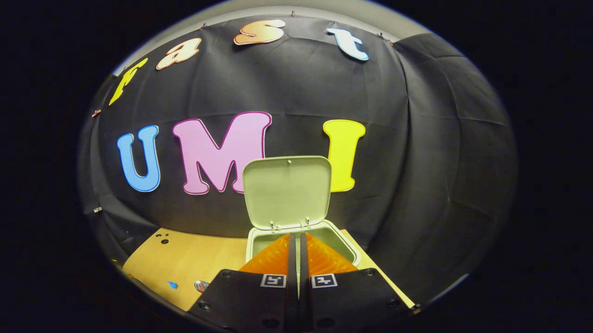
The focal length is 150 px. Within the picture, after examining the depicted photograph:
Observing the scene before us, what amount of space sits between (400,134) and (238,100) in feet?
2.107

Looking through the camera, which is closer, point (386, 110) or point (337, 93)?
point (337, 93)

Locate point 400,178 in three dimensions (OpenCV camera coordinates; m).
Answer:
(0.474, 0.040, 0.555)

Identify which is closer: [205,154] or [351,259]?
[351,259]

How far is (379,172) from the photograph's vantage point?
549 millimetres

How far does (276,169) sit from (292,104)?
26.8cm

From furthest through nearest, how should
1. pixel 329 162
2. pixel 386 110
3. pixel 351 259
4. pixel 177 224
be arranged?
pixel 177 224
pixel 386 110
pixel 329 162
pixel 351 259

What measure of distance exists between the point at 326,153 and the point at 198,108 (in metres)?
0.471

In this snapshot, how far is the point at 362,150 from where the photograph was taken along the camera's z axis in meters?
0.505

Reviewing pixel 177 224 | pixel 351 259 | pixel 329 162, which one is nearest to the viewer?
pixel 351 259

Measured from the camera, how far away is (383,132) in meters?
0.493

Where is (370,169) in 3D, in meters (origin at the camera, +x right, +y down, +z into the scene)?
(0.293, -0.007, 0.538)

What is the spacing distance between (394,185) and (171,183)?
964 mm

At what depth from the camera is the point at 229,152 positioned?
436 mm

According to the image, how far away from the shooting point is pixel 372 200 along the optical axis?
1.946 ft

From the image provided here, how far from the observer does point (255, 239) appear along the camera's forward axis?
294 millimetres

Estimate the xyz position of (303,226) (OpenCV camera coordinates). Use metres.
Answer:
(0.018, 0.154, 0.338)

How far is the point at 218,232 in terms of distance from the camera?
1.891 ft

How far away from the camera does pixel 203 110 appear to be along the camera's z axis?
0.372 m

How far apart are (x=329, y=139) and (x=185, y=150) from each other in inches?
19.51

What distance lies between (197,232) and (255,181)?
607 mm

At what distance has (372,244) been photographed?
66.3 centimetres

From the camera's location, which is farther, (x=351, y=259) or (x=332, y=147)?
(x=332, y=147)
